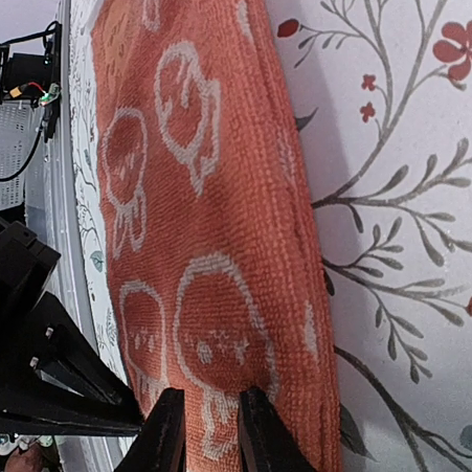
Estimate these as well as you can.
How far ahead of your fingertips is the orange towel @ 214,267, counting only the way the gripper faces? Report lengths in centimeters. 1.7
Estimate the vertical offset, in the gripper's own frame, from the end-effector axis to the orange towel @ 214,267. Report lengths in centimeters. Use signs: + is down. -3.5
